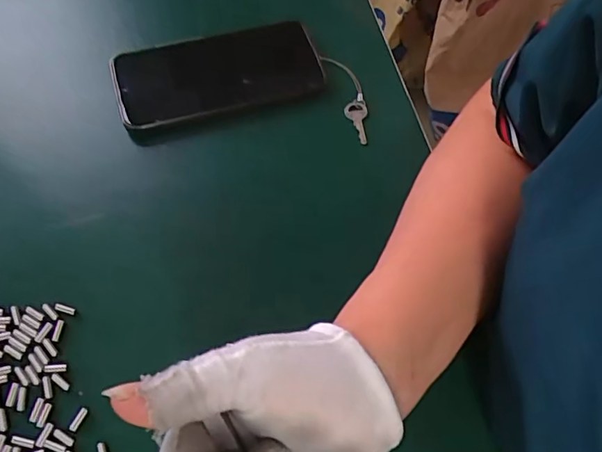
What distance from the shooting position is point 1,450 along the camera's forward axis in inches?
11.07

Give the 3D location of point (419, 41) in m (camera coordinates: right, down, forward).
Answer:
(0.285, -0.444, 1.196)

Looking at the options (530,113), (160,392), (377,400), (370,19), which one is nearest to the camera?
(160,392)

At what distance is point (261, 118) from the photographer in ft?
1.283

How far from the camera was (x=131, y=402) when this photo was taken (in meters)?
0.190

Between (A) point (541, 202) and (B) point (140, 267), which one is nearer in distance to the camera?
(A) point (541, 202)

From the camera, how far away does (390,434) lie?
0.234 meters

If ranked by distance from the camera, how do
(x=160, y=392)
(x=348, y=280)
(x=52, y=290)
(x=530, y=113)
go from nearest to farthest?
1. (x=160, y=392)
2. (x=530, y=113)
3. (x=52, y=290)
4. (x=348, y=280)

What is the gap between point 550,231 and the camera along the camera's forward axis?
0.220m

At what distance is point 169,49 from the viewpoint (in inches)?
15.30

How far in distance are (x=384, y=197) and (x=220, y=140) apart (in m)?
0.133

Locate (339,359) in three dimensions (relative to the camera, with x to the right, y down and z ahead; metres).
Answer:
(0.017, 0.059, 0.220)

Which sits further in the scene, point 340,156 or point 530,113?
point 340,156

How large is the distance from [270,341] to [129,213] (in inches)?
7.28

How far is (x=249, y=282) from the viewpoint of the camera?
0.364m

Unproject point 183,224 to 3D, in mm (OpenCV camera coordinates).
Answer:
(-86, -1, 363)

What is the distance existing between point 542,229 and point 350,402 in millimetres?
117

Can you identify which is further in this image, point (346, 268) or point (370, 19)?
point (370, 19)

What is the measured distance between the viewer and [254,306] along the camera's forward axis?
36.0 centimetres

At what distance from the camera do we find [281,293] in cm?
36.2

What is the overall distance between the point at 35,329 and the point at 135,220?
93 mm

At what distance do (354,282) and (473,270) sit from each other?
4.14 inches

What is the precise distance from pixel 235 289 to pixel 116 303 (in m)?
0.081
